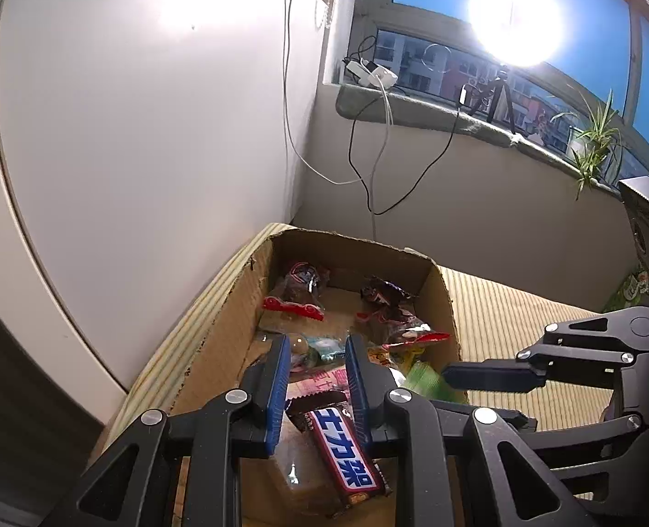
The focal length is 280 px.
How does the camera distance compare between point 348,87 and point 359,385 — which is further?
point 348,87

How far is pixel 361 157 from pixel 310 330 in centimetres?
49.3

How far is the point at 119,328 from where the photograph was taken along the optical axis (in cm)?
17.9

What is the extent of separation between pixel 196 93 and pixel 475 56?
1.409m

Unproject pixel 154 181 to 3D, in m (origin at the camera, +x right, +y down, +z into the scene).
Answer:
(-0.135, -0.067, 0.190)

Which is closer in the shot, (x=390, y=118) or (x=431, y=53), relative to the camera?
(x=390, y=118)

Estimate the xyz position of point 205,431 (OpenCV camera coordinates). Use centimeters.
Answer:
(-3.1, 4.4, 6.0)

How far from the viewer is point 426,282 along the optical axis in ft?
0.908

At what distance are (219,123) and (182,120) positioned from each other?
0.067 meters

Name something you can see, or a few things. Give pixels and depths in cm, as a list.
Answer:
- chocolate bar (346, 457): 12.1 cm
- cardboard box (227, 333): 19.3 cm

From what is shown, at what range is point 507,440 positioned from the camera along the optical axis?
0.174ft

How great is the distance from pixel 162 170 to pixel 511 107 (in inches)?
32.48

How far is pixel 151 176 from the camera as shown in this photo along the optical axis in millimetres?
184

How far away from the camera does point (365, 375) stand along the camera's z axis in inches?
3.57

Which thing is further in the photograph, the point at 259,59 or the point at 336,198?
the point at 336,198

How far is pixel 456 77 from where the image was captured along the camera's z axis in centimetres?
105.9

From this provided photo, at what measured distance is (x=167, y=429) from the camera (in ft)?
0.199

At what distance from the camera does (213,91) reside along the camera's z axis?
0.739 ft
